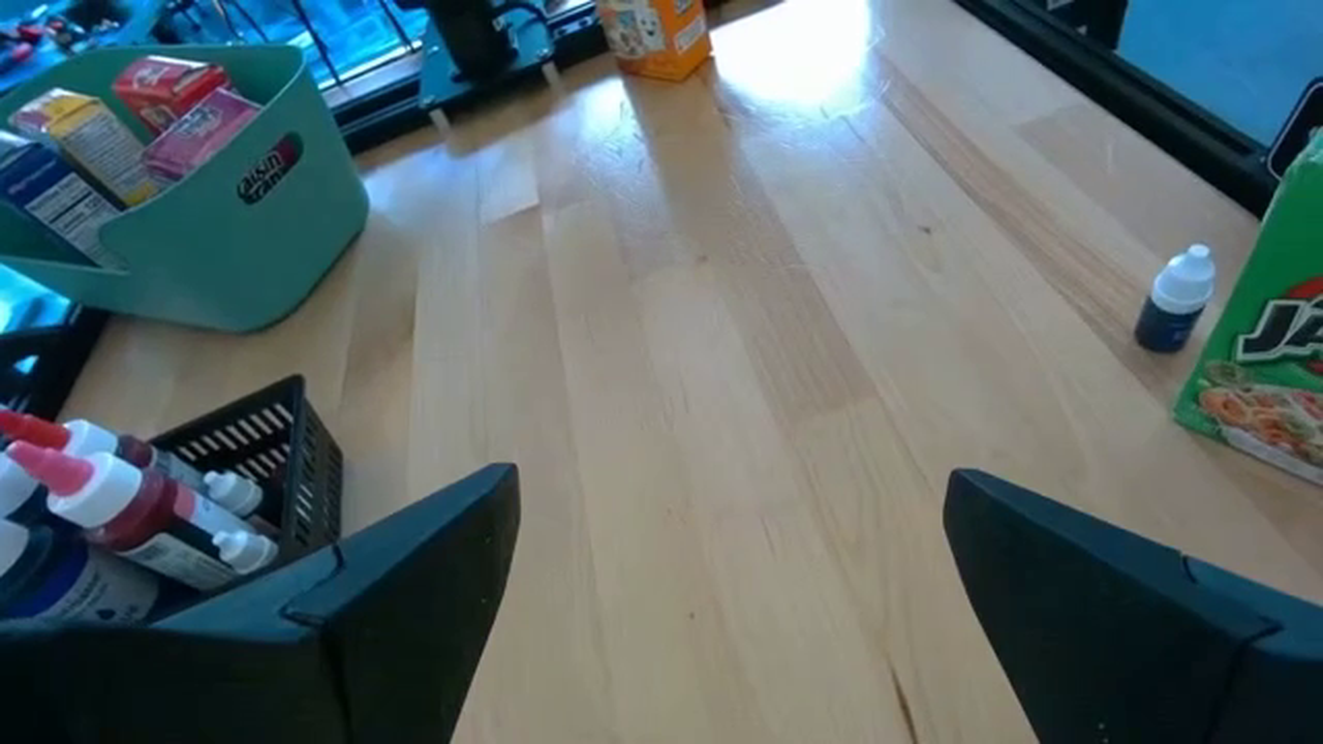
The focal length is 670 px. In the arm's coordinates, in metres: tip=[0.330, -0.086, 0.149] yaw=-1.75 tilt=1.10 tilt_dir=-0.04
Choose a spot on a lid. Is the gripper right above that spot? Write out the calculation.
Lid: at (1183, 286)
Going straight down, the gripper lands at: (825, 739)
Error right in the image ≈ 0.157 m
Error up in the image ≈ 0.132 m
Image right, in the arm's axes = (cos(yaw), sin(yaw)) = (cos(-1.75), sin(-1.75)) = (-0.178, -0.984)
Image up, in the arm's axes = (-sin(yaw), cos(yaw)) = (0.984, -0.178)
Move = error right · image right + error up · image up = 0.157 · (-0.178, -0.984) + 0.132 · (0.984, -0.178) = (0.102, -0.178) m
Goal = tip + move = (0.330, -0.086) + (0.102, -0.178) = (0.432, -0.264) m
Length of the move = √(0.102² + (-0.178)²) = 0.205 m
Lined up (within 0.02 m)? 0.205 ≥ 0.02, so no
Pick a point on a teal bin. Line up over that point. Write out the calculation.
Teal bin: at (232, 244)
Going straight down, the gripper lands at: (825, 739)
Error right in the image ≈ -0.318 m
Error up in the image ≈ 0.281 m
Image right, in the arm's axes = (cos(yaw), sin(yaw)) = (cos(-1.75), sin(-1.75)) = (-0.178, -0.984)
Image up, in the arm's axes = (-sin(yaw), cos(yaw)) = (0.984, -0.178)
Move = error right · image right + error up · image up = -0.318 · (-0.178, -0.984) + 0.281 · (0.984, -0.178) = (0.333, 0.263) m
Goal = tip + move = (0.330, -0.086) + (0.333, 0.263) = (0.663, 0.177) m
Length of the move = √(0.333² + 0.263²) = 0.424 m
Already lined up (within 0.02 m)? 0.424 ≥ 0.02, so no
